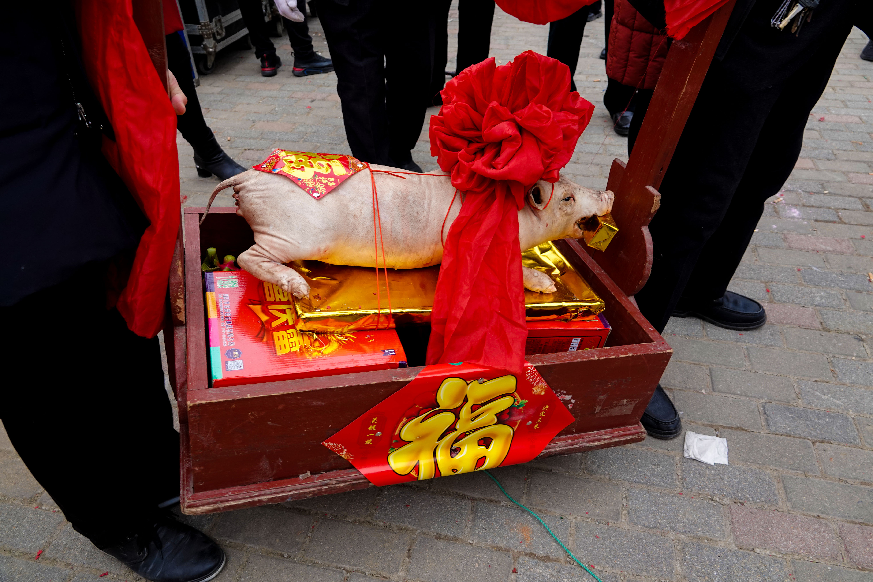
<question>Which of these is closer to the viewer: the black shoe @ 725,311 or the paving brick @ 784,533? Answer in JSON.</question>
<answer>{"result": "paving brick"}</answer>
<question>Planning a pinch grasp on the black shoe @ 725,311: how wide is it in cm? Answer in JSON.</question>
<answer>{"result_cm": 8.6}</answer>
<question>What is the maximum extent of the gold foil wrapped box @ 417,290 in cm? Answer in JSON.</question>
<answer>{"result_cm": 46.8}</answer>
<question>Determine the length of the skinned pig carcass @ 399,223. Give it in cm. Answer in JSON.</question>
<answer>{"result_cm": 61.9}</answer>
<question>So how far away from us is the fireworks box @ 277,338 in this picture in cm? Answer in JSON.</question>
<answer>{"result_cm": 96.0}</answer>
<question>How much distance lies between the black shoe @ 725,311 and the skinned pig carcass @ 399,223, point to point in cm? Answer in JSON.</question>
<answer>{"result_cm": 90.0}</answer>
<question>Kindly provide the distance between the paving brick @ 784,533 and the fireworks box @ 277,338. Give it in cm. Answer in JSON.</question>
<answer>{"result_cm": 88.4}</answer>
